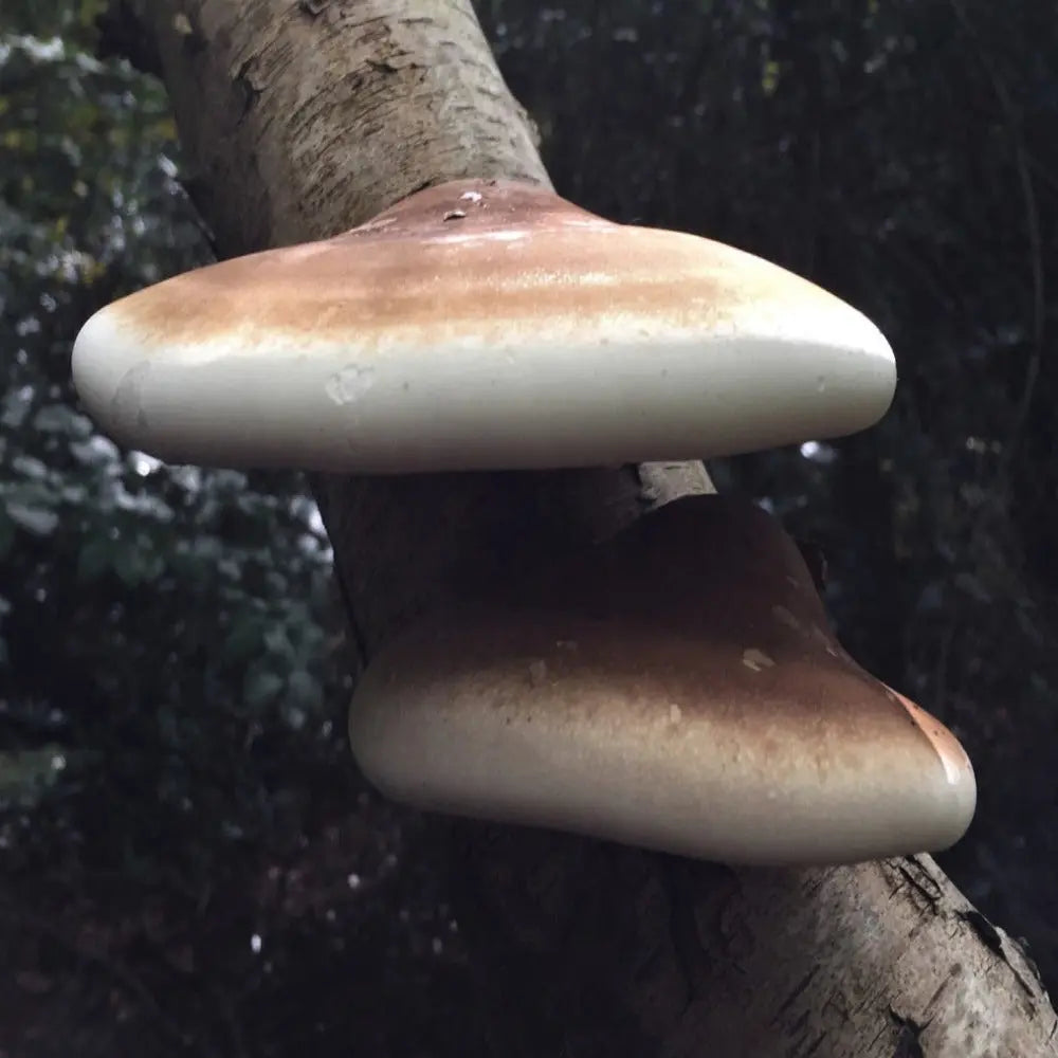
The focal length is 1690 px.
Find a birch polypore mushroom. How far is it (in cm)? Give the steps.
Position in the image: (479, 345)
Edges: (73, 358), (886, 345)
Span in the image = sqrt((886 - 73)^2 + (358 - 345)^2) = 813 px
Real span: about 17.8 cm
Distance from the camera = focal length * real span / span in the image = 1690 * 17.8 / 813 = 37.0 cm
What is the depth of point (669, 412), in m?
0.361
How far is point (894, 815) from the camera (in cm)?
40.4
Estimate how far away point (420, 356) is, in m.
0.359
